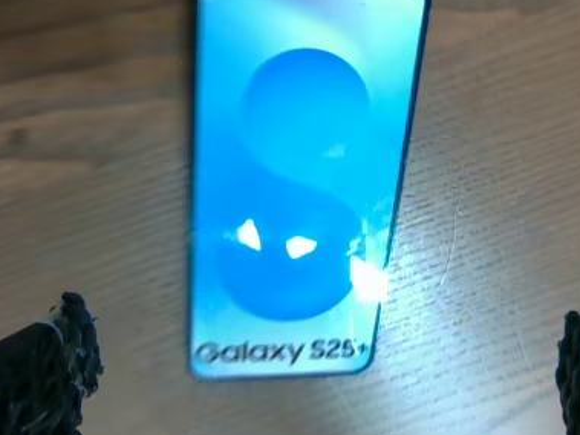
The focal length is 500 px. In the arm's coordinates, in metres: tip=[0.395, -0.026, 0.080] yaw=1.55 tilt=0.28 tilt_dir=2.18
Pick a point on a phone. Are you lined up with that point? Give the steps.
Phone: at (306, 161)
Spot straight below the gripper: (277, 196)
Error right in the picture ≈ 0.010 m
Error up in the picture ≈ 0.012 m
Picture right, in the arm's axes = (cos(yaw), sin(yaw)) = (cos(1.55), sin(1.55)) = (0.021, 1.000)
Picture up, in the arm's axes = (-sin(yaw), cos(yaw)) = (-1.000, 0.021)
Move = error right · picture right + error up · picture up = 0.010 · (0.021, 1.000) + 0.012 · (-1.000, 0.021) = (-0.012, 0.010) m
Target = tip + move = (0.395, -0.026) + (-0.012, 0.010) = (0.383, -0.016) m
Length of the move = √((-0.012)² + 0.010²) = 0.016 m
Lined up (within 0.02 m)? 0.016 < 0.02, so yes
